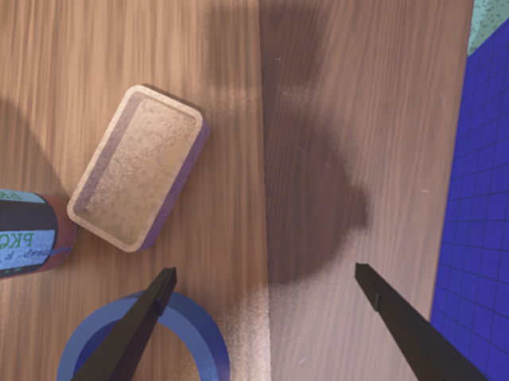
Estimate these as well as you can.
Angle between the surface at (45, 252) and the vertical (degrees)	0
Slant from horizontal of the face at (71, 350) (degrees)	0
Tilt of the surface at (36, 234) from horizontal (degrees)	90
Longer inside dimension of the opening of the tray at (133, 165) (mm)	89
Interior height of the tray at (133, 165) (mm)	12
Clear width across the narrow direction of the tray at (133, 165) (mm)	50
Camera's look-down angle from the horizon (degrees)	79
